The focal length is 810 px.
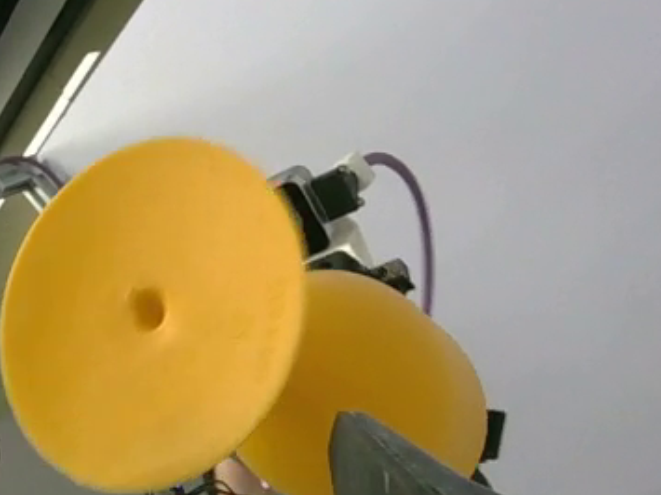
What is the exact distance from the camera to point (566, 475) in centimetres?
79.2

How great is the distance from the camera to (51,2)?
2666mm

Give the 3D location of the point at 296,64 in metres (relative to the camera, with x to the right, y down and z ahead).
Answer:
(-0.036, -0.173, 0.792)

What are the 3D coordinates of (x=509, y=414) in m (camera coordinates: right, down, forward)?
(0.165, 0.160, 0.799)

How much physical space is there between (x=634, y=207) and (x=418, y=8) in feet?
0.79

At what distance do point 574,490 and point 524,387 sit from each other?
11.0 cm

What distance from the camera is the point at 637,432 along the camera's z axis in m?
0.75

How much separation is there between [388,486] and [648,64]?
627mm

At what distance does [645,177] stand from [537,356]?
0.591ft

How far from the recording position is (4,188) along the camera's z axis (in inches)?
35.64

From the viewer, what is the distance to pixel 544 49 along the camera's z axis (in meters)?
0.70

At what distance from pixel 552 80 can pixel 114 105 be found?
45.9 centimetres

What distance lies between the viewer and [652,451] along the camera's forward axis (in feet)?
2.47

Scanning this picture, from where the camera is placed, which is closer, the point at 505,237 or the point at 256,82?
the point at 505,237

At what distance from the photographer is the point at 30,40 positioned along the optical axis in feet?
8.99

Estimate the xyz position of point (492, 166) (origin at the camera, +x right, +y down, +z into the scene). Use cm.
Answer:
(13.4, -6.8, 74.4)

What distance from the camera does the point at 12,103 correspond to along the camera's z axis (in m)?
2.86

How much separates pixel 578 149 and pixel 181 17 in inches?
15.75

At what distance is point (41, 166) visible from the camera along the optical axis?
0.95 metres

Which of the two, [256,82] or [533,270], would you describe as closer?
[533,270]
